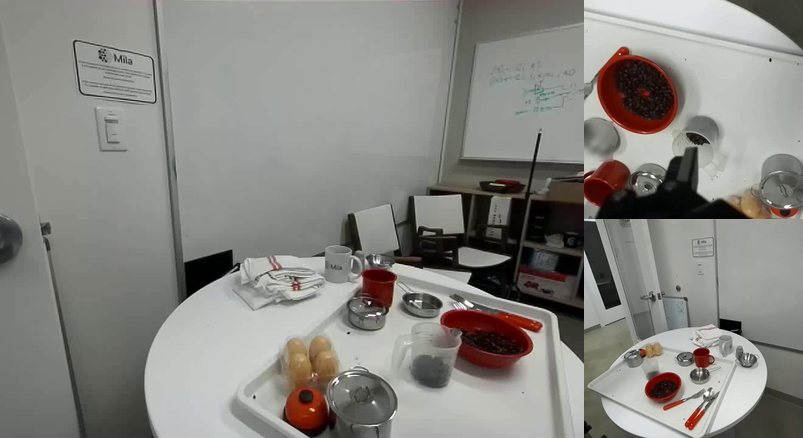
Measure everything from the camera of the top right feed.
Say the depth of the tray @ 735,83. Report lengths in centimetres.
56.0 cm.
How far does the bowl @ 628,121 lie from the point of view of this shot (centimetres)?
60.4 cm.
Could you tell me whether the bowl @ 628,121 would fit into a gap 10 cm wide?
Nope.
